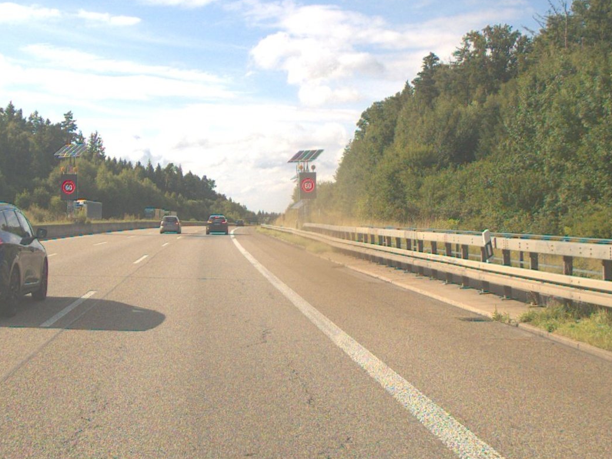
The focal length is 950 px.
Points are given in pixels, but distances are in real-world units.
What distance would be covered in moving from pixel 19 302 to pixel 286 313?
4259mm

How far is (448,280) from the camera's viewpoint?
2143 centimetres

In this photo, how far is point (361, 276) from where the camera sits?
25.5 metres

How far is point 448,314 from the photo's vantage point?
15837 mm

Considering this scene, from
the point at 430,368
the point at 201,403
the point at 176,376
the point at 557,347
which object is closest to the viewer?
the point at 201,403

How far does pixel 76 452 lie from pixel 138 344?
206 inches

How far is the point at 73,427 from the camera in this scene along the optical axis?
6859 millimetres

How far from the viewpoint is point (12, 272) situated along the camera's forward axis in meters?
13.4

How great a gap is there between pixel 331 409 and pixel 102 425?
1859 millimetres

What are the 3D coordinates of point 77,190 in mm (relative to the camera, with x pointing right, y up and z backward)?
(-18846, 3073, -76999)

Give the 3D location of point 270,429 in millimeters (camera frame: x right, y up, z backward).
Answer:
(-260, -1382, -6933)

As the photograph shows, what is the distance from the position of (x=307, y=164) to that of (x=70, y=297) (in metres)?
60.9

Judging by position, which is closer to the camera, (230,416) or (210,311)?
(230,416)

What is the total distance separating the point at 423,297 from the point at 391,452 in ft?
42.3

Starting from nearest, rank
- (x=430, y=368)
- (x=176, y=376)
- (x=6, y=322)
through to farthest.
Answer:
(x=176, y=376)
(x=430, y=368)
(x=6, y=322)

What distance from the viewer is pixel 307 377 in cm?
935

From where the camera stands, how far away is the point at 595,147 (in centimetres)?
6036

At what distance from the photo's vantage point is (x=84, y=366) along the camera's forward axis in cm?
955

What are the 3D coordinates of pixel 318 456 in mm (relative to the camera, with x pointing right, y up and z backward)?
(75, -1396, -6201)

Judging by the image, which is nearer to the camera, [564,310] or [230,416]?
[230,416]

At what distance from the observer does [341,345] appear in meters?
11.6

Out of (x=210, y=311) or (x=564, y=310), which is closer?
(x=564, y=310)

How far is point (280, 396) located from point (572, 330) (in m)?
5.59
